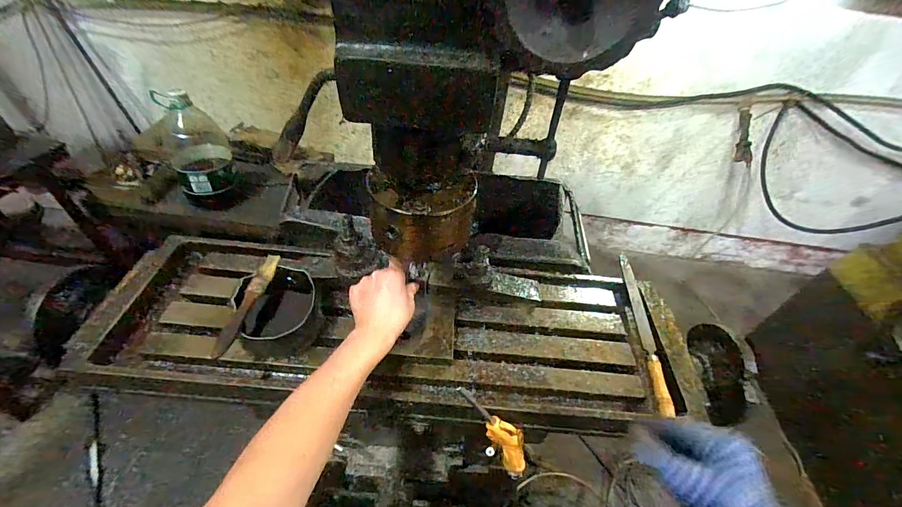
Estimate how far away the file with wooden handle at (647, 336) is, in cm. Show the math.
Opposite edges: (620, 255), (669, 417)
Physical size across the view: about 25.4 cm
Size in pixels = sqrt((669 - 620)^2 + (417 - 255)^2) = 169 px
Focal length: about 380 px
Distance from the camera = focal length * physical size / size in pixels = 380 * 25.4 / 169 = 57.1 cm
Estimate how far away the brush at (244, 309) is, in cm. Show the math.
Opposite edges: (276, 255), (212, 358)
Physical size across the view: about 15.1 cm
Size in pixels = sqrt((276 - 212)^2 + (358 - 255)^2) = 121 px
Distance from the camera = focal length * physical size / size in pixels = 380 * 15.1 / 121 = 47.4 cm
